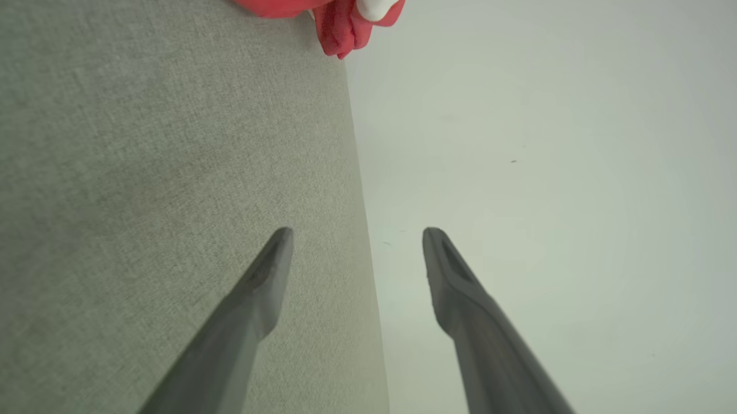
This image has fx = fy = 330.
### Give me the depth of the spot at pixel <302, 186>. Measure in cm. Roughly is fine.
It's 22 centimetres away.

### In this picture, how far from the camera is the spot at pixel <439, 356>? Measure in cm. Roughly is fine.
About 84 centimetres from the camera.

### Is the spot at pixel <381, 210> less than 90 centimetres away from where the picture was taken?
yes

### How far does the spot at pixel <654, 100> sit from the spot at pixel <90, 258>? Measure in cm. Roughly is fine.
~69 centimetres

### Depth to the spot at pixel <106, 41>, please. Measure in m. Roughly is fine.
Close to 0.10 metres.

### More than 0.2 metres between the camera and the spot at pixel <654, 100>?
yes

